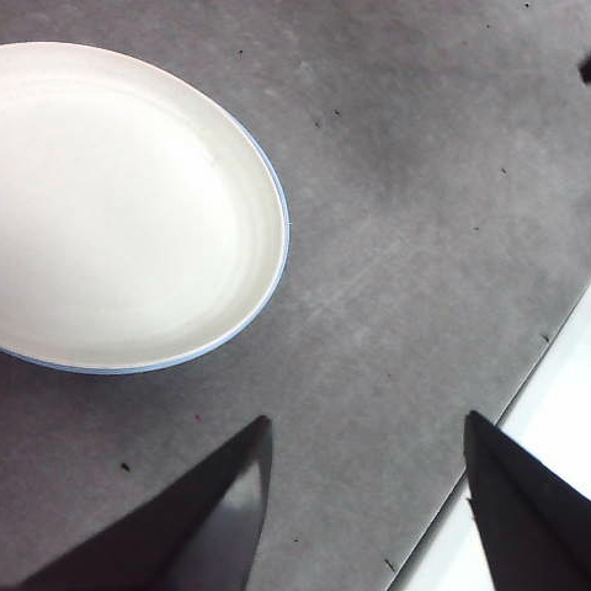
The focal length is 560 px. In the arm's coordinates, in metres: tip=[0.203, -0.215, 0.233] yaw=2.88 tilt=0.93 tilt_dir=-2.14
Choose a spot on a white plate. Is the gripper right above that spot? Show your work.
White plate: at (108, 203)
Spot straight below the gripper: (219, 536)
Offset right in the picture ≈ -0.089 m
Offset up in the picture ≈ 0.174 m
Picture right, in the arm's axes = (cos(yaw), sin(yaw)) = (cos(2.88), sin(2.88)) = (-0.966, 0.259)
Picture up, in the arm's axes = (-sin(yaw), cos(yaw)) = (-0.259, -0.966)
Move = offset right × picture right + offset up × picture up = -0.089 × (-0.966, 0.259) + 0.174 × (-0.259, -0.966) = (0.041, -0.191) m
New position = tip + move = (0.203, -0.215) + (0.041, -0.191) = (0.244, -0.406) m
Distance to move = √(0.041² + (-0.191)²) = 0.195 m
Lined up (within 0.02 m)? 0.195 ≥ 0.02, so no
